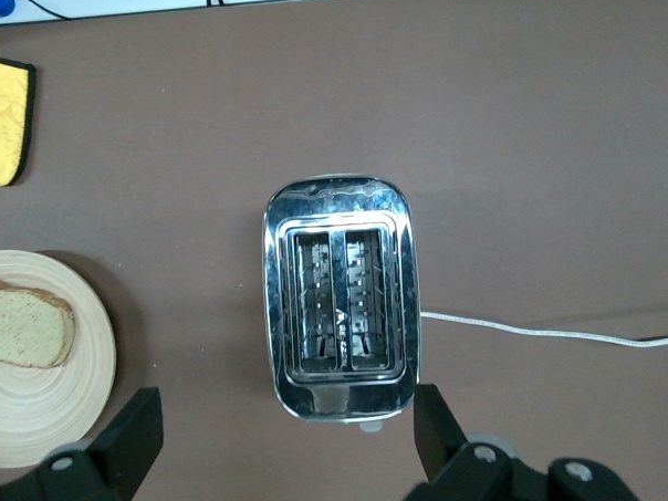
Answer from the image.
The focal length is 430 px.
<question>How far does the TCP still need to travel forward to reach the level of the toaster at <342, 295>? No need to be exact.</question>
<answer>0.26 meters</answer>
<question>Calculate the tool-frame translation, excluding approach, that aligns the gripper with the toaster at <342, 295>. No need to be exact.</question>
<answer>right: 0.04 meters; down: 0.03 meters</answer>
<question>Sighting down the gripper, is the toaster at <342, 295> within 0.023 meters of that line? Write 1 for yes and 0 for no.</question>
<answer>0</answer>
